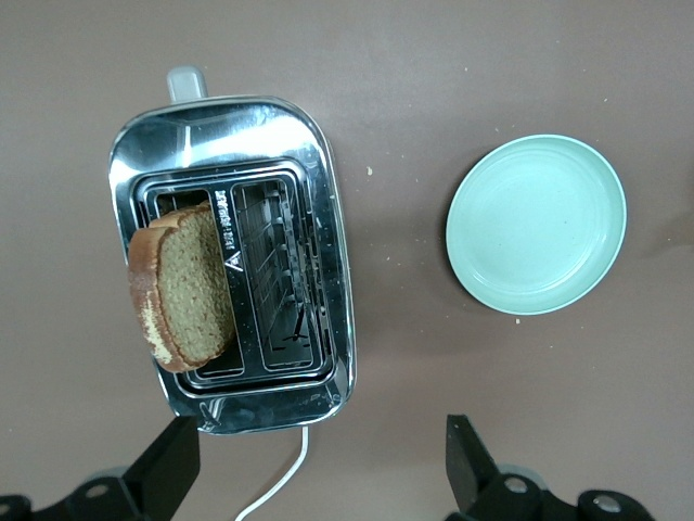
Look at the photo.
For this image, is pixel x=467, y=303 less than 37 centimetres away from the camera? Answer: no
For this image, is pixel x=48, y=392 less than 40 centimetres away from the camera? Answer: no
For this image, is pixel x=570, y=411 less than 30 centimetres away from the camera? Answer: no
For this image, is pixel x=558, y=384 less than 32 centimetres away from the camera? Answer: no
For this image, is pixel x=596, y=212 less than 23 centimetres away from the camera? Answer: no
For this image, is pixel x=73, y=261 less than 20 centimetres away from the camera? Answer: no
